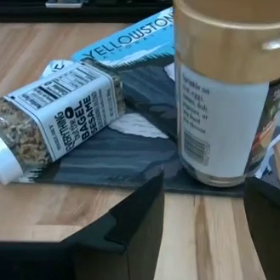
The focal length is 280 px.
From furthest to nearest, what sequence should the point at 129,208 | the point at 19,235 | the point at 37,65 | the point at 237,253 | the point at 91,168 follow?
the point at 37,65 → the point at 91,168 → the point at 19,235 → the point at 237,253 → the point at 129,208

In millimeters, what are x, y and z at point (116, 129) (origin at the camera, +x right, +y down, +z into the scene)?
(-19, -8, 228)

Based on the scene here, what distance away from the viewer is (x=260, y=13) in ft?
0.405

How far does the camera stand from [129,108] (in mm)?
245

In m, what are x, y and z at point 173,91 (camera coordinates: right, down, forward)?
(0.030, -0.043, 0.241)

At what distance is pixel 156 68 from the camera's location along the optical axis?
0.876 feet

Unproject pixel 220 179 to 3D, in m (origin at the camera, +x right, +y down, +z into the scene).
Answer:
(0.051, 0.024, 0.168)

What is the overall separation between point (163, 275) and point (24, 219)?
9.7cm

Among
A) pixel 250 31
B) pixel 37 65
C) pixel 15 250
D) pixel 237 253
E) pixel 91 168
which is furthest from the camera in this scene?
pixel 37 65

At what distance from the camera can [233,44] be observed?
10.6 centimetres

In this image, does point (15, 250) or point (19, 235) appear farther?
point (19, 235)

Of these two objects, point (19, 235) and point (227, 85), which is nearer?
point (227, 85)

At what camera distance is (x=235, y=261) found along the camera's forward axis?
0.500 ft

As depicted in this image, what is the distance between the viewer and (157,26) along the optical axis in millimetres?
313

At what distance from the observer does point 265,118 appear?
0.436 feet

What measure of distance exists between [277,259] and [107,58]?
257 mm

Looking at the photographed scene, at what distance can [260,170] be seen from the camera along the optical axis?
18.4cm

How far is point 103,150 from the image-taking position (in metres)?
0.213

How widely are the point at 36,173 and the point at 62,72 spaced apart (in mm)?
77

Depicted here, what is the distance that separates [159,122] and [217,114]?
93 mm

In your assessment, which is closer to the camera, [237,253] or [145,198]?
[145,198]

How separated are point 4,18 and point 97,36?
14.2 centimetres

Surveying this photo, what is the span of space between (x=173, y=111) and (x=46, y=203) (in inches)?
4.60
